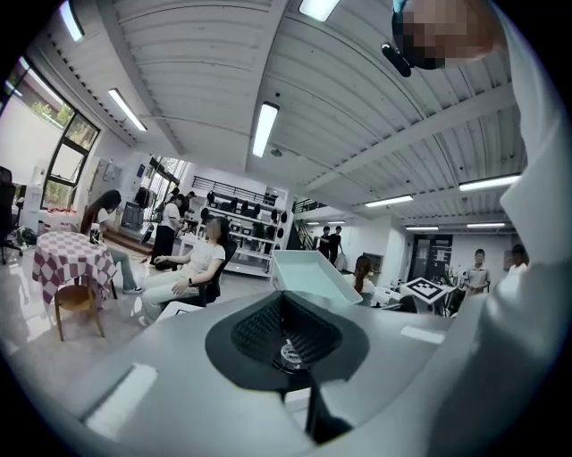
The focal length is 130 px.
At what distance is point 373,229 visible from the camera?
4.537 metres

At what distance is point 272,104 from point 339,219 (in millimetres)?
4898

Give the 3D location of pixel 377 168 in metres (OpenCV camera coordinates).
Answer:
(1.862, -1.129, 2.205)

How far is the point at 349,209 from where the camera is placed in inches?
175.13

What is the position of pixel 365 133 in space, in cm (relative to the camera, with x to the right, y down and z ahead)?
(123.0, -136.6, 157.1)

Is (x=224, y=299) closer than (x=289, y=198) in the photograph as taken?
Yes

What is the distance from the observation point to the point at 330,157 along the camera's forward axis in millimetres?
2394

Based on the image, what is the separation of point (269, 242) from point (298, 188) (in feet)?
6.110

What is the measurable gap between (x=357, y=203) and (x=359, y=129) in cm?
310.3

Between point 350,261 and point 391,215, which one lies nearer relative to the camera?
point 391,215

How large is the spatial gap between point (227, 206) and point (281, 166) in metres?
1.662

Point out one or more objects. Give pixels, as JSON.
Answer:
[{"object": "pan", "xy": [307, 273]}]

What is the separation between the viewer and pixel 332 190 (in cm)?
379.1

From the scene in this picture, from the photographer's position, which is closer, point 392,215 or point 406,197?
point 406,197

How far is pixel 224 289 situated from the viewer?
225.3 centimetres

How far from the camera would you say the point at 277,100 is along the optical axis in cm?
140.2

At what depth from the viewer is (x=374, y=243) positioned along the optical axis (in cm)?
440.2

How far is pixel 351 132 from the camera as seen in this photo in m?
1.650
